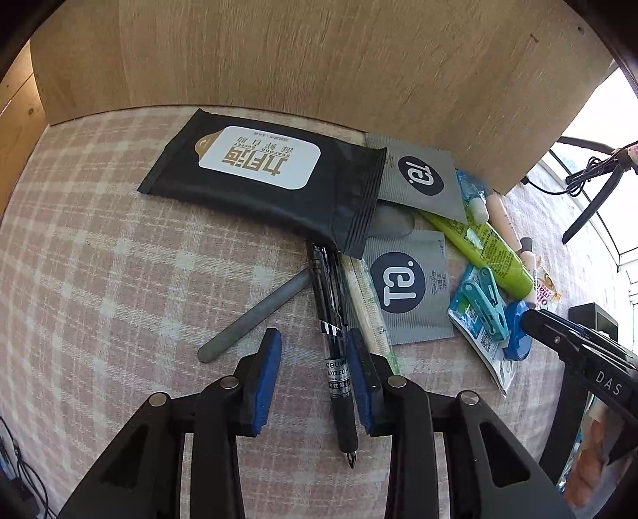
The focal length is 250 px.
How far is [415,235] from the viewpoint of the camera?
5.85 inches

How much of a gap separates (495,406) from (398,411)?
160 millimetres

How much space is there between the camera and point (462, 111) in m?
0.125

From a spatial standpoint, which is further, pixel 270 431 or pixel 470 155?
pixel 470 155

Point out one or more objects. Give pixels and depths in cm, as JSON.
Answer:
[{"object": "black gel pen", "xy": [334, 351], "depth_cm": 11.9}, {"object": "grey stick", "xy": [255, 319], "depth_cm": 12.0}]

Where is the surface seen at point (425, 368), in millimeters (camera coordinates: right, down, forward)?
(69, 61, 134)

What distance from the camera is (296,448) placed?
0.363 ft

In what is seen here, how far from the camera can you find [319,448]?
113 mm

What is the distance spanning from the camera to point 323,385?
122 millimetres

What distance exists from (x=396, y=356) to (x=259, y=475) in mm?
108

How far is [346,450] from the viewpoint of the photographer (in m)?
0.111

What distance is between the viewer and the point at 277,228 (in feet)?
0.450

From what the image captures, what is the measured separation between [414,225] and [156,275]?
0.161m

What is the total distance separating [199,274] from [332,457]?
0.423ft

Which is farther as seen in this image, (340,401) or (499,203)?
(499,203)

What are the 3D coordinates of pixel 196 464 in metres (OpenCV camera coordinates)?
(-0.029, 0.047, 0.041)

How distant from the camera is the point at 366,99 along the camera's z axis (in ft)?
0.444
